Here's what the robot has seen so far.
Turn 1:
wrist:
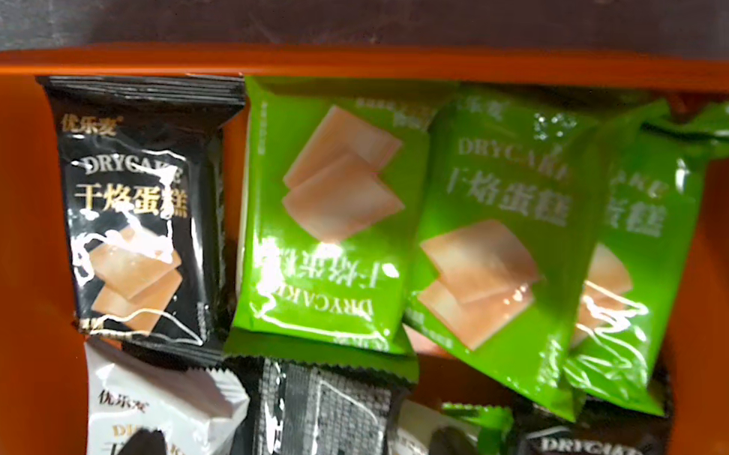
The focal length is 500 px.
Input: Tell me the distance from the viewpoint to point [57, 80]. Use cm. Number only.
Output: 11.7
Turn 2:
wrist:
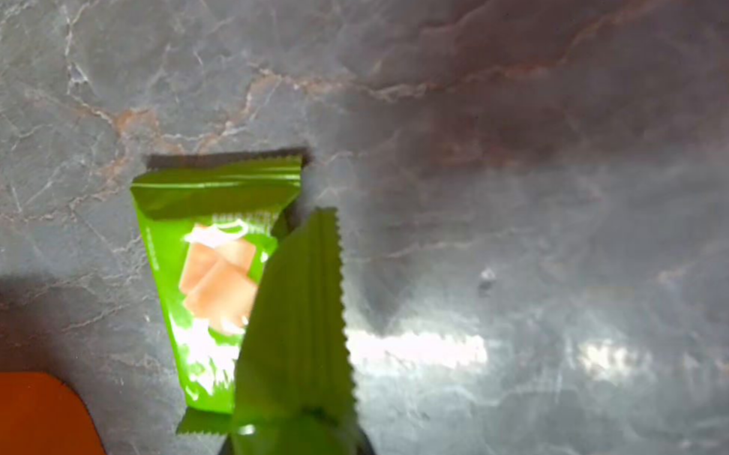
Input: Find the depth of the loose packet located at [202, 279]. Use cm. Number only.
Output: 14.2
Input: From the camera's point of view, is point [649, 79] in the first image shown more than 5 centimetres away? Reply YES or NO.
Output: YES
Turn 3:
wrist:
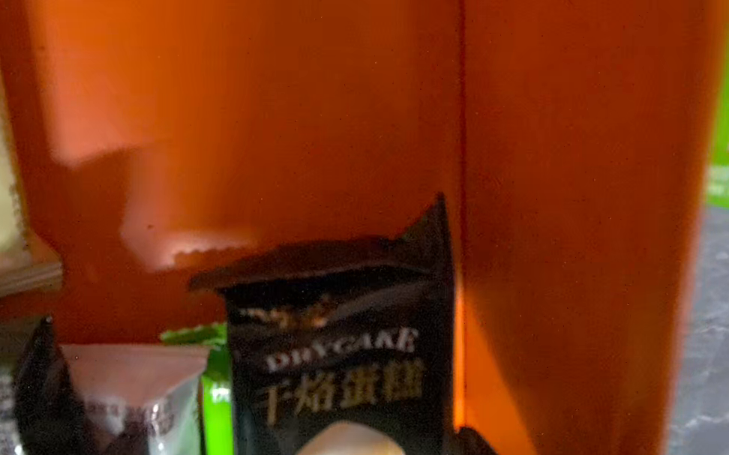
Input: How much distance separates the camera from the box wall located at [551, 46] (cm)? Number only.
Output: 7.3
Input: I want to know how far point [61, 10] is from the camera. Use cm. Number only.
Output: 8.0
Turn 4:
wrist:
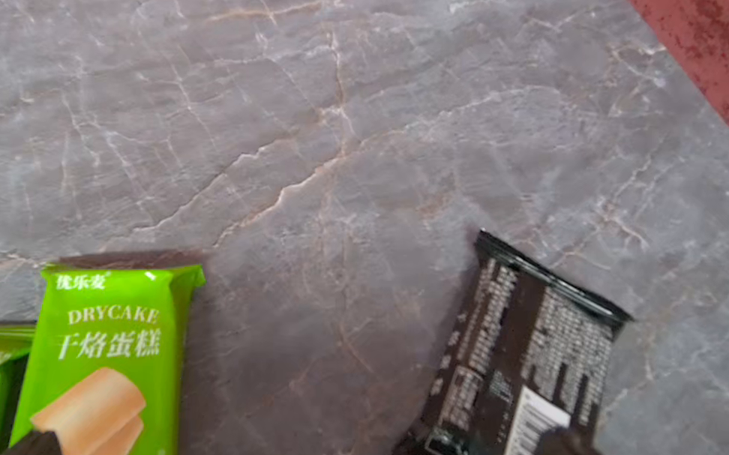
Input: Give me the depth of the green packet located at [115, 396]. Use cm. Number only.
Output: 13.7
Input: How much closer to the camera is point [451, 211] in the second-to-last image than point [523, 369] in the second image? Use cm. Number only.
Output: 2.8
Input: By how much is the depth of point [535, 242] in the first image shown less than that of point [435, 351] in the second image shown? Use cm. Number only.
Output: 2.0
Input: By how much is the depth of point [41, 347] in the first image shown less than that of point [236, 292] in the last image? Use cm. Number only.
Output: 3.0
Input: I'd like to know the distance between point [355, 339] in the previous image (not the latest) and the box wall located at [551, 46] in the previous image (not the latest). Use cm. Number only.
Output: 5.5
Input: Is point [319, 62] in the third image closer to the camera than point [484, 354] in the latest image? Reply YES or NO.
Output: YES
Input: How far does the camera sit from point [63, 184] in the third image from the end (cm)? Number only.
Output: 16.0
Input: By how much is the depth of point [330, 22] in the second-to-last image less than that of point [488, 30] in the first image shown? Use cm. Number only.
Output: 5.0
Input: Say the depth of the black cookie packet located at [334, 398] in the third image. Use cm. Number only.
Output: 9.8
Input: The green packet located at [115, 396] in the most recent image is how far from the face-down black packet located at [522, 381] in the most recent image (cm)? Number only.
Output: 11.9
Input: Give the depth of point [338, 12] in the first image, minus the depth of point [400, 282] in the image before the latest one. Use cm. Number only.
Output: 4.6
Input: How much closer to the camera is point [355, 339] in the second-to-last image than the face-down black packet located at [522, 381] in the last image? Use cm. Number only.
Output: 7.0
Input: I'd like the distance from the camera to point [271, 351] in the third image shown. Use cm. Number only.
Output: 9.4
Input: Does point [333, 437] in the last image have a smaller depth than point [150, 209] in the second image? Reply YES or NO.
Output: NO
